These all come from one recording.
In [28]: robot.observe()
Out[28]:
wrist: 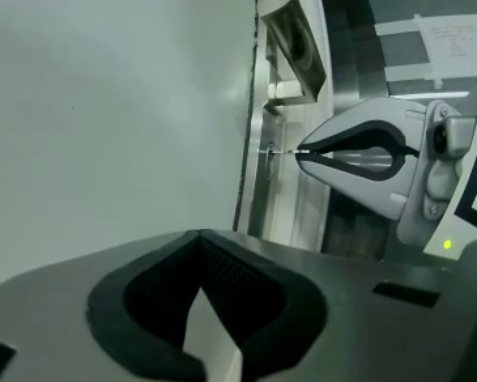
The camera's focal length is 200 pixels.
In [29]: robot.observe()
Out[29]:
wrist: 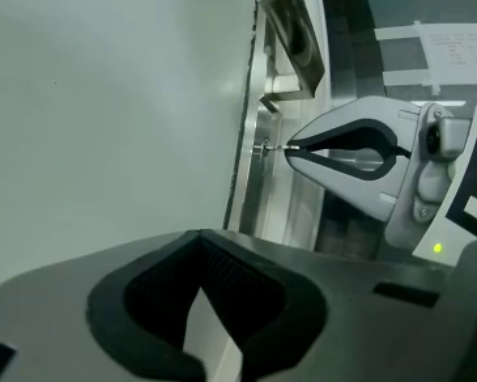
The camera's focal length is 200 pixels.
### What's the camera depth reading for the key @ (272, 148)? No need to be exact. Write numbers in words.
Eight inches.

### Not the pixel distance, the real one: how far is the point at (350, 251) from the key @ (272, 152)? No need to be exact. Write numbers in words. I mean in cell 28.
Nineteen inches.

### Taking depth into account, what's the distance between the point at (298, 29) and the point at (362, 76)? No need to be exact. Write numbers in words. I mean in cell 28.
Twenty-three inches.

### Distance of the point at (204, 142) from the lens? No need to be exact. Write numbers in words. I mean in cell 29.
Five inches.

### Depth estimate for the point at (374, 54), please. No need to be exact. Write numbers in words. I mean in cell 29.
Twenty inches.

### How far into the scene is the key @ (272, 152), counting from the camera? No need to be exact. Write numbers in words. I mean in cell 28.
Eight inches.

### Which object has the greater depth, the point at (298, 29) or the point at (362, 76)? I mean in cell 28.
The point at (362, 76).

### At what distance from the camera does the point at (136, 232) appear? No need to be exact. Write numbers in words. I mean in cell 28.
Four inches.

